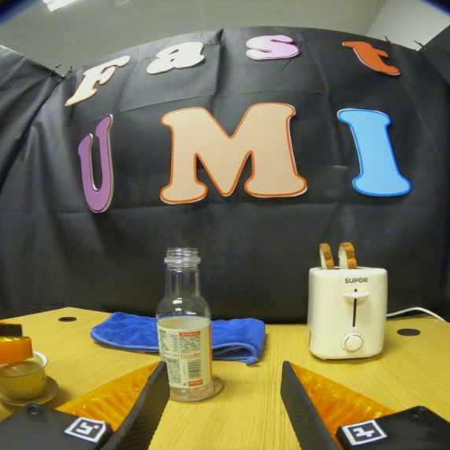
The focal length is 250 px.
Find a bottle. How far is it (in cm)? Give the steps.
Pixel: (184, 339)
Opposite edges: (157, 328), (210, 320)
Size in pixels = √((210 - 157)² + (328 - 320)²) = 54 px
Actual size ≈ 5.7 cm
Depth = focal length × actual size / size in pixels = 250 × 5.7 / 54 = 26.4 cm
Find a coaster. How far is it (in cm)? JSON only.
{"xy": [212, 389], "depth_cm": 27.5}
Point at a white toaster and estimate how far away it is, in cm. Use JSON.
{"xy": [347, 311], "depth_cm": 34.5}
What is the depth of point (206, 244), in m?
0.637
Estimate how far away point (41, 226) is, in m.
0.749
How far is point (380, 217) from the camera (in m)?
0.532
